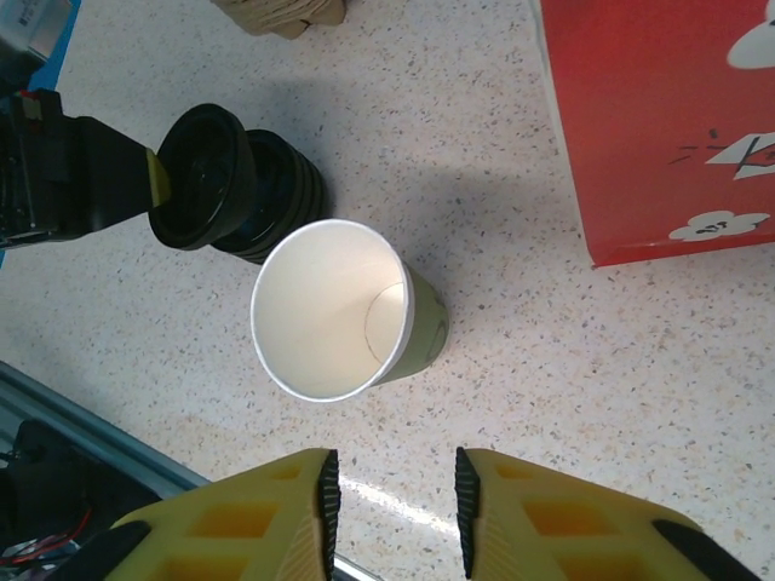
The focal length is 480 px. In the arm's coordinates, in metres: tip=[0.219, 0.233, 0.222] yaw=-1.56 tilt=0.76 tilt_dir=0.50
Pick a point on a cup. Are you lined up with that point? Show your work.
Cup: at (345, 321)
Where the gripper would land, going straight down: (539, 413)
Gap right in the picture ~ -0.115 m
Gap up in the picture ~ 0.060 m
Picture right, in the arm's axes = (cos(yaw), sin(yaw)) = (cos(-1.56), sin(-1.56)) = (0.011, -1.000)
Picture up, in the arm's axes = (-sin(yaw), cos(yaw)) = (1.000, 0.011)
Move = gap right * picture right + gap up * picture up = -0.115 * (0.011, -1.000) + 0.060 * (1.000, 0.011) = (0.059, 0.116) m
New position = tip + move = (0.219, 0.233) + (0.059, 0.116) = (0.278, 0.349) m
Length of the move = sqrt(0.059**2 + 0.116**2) = 0.130 m
Lined up (within 0.02 m)? 0.130 >= 0.02, so no
